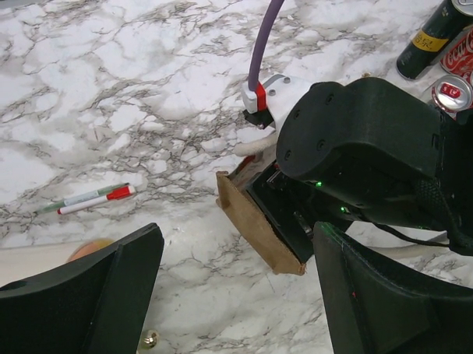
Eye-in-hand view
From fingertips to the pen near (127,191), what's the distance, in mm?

347

